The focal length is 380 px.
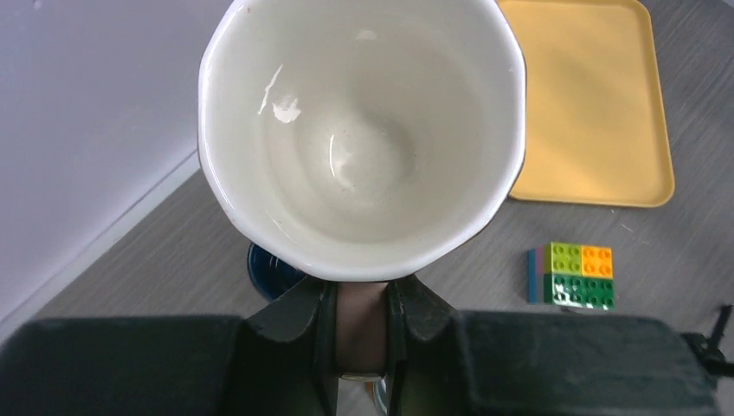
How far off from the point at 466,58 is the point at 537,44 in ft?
1.663

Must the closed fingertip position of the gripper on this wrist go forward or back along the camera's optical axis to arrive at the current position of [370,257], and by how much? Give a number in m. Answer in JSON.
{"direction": "back", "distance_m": 0.055}

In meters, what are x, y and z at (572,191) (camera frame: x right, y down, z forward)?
(0.257, -0.023, 0.464)

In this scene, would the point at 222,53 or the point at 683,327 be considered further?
the point at 683,327

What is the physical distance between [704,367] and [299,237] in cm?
43.5

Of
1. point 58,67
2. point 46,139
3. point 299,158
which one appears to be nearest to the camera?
point 299,158

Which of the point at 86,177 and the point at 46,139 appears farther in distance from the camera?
the point at 86,177

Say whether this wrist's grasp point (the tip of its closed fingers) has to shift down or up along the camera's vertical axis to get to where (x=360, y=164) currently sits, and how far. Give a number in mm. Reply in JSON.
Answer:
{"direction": "up", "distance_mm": 34}

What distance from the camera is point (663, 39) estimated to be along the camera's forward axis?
0.521 metres

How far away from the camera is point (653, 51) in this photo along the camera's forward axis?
0.507 m

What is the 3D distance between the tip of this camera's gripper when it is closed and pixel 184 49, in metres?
0.339

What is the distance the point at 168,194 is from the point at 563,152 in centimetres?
50.4

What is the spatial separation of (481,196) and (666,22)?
0.647 m

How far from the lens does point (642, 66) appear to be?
0.508m

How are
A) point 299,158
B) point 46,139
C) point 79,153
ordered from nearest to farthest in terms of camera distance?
point 299,158, point 46,139, point 79,153

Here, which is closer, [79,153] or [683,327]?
[79,153]

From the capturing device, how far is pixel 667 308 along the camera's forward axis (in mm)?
431

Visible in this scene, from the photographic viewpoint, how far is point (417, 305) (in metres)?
0.087

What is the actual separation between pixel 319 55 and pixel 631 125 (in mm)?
524

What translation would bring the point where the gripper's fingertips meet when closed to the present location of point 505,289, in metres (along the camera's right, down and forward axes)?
(0.165, 0.075, 0.287)

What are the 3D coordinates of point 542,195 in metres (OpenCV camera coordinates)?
(0.218, -0.019, 0.462)

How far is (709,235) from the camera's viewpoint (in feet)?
1.483

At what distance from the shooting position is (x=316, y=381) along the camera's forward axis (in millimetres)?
65

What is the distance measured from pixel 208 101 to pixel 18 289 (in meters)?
0.503

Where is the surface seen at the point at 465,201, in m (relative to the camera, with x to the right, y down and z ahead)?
(0.025, -0.002, 0.097)

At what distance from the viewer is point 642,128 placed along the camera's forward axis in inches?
19.07

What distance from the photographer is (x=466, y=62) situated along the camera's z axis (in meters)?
0.099
